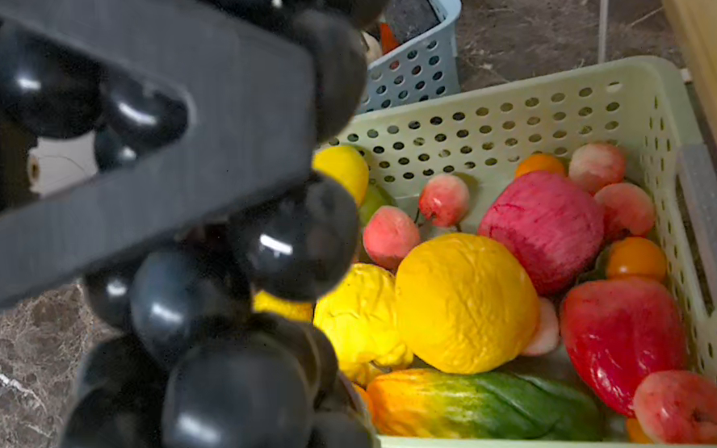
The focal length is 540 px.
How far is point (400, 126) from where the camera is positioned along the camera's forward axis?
39.0cm

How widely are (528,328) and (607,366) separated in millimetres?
41

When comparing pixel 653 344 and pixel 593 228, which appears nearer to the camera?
pixel 653 344

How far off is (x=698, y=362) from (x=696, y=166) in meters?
0.09

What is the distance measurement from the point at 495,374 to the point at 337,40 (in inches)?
10.41

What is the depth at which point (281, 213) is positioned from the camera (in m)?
0.07

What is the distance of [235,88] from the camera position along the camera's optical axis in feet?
0.20

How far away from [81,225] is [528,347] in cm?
29.5

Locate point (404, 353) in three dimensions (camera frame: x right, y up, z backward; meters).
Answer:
(0.024, -0.073, -0.332)

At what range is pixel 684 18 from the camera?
0.25 meters

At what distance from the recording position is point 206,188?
6.3 cm

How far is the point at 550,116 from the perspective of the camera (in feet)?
1.23

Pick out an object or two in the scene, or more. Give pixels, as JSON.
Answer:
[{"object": "grapes", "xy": [223, 416]}]

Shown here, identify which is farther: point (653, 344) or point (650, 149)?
point (650, 149)

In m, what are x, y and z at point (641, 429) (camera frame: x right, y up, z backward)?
(0.133, -0.093, -0.283)

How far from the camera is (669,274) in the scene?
0.34m

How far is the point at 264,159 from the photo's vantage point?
6.4cm

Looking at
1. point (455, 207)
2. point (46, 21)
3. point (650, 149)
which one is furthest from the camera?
point (455, 207)
